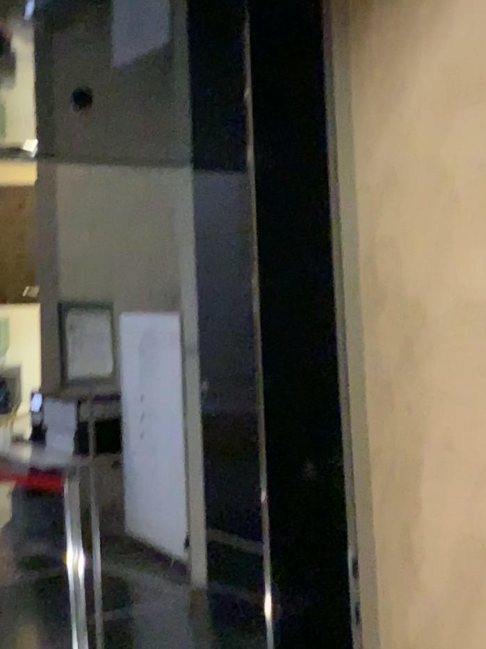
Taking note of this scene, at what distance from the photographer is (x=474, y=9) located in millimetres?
2293

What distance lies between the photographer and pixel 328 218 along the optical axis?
8.29ft

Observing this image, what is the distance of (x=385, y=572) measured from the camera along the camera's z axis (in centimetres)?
253

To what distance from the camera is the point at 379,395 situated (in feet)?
8.18

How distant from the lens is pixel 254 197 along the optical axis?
9.16ft
